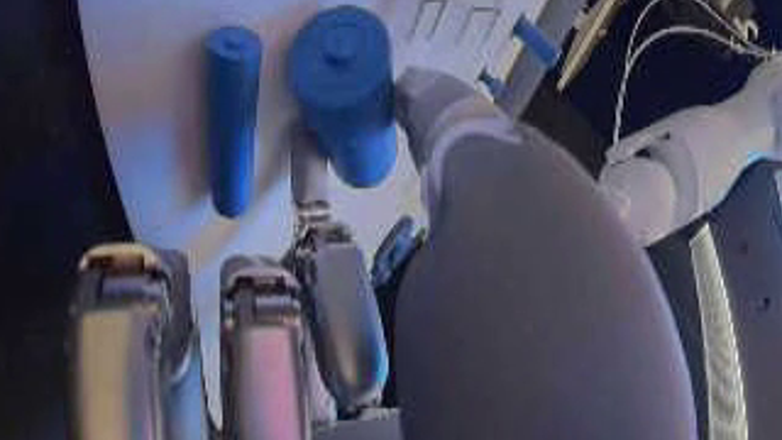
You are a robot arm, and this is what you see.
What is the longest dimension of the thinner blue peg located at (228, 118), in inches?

2.0 inches

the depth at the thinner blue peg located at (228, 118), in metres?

0.082 metres

